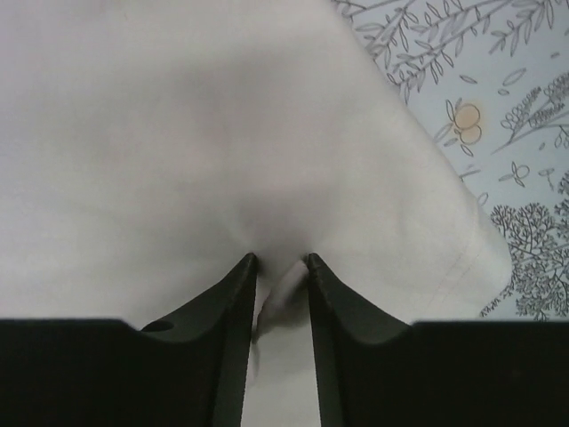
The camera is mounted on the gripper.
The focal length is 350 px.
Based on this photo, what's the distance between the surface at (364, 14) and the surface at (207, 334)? ~0.12 m
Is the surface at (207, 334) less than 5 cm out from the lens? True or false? false
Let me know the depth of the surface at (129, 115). Estimated at 0.13 m.
